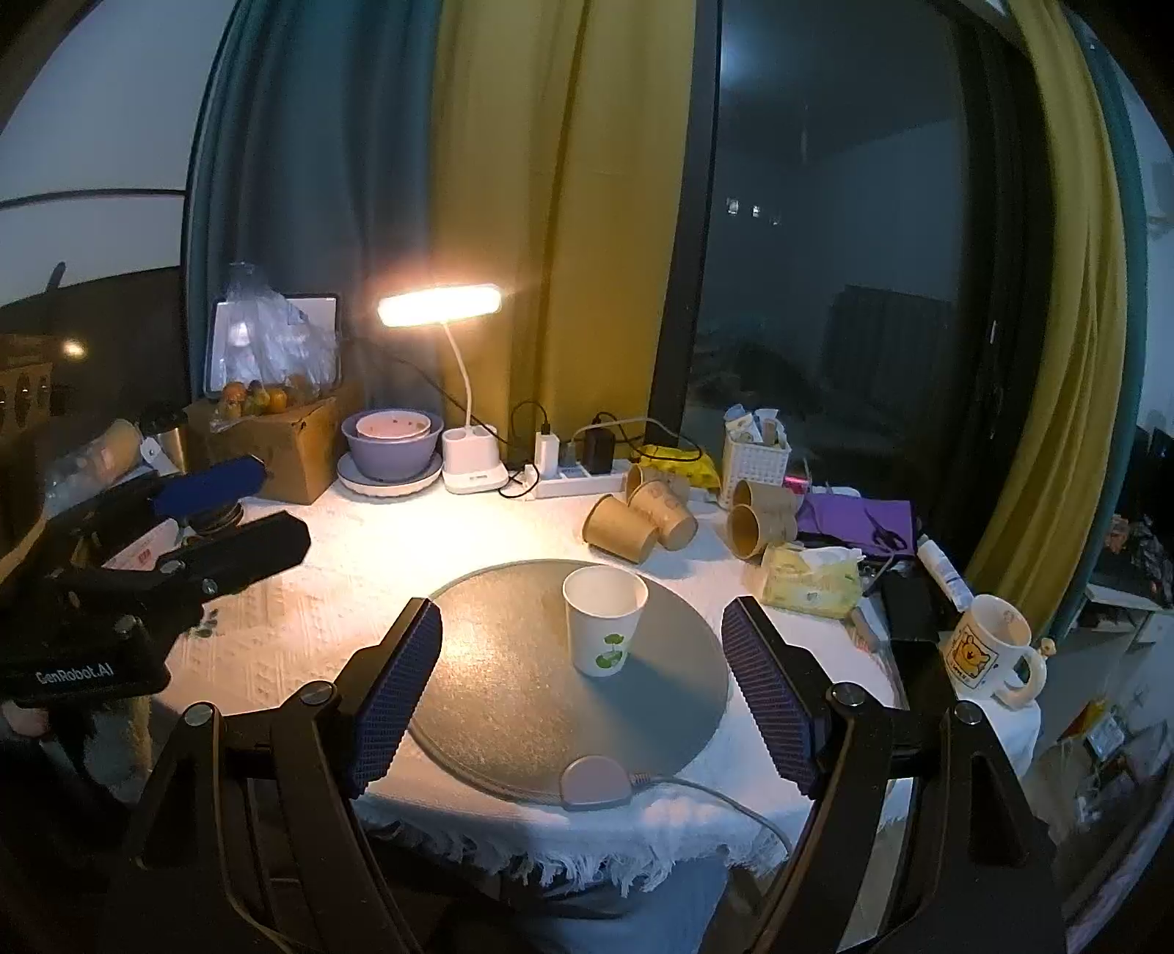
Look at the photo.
Q: If objects were handed over in order from the top of the image to the bottom, which of the lamp at column 439, row 304 or the cup at column 604, row 621 would be handed over first?
A: the lamp
Q: If someone denied that the cup at column 604, row 621 is farther from the camera than the lamp at column 439, row 304, would they be right or wrong?
A: right
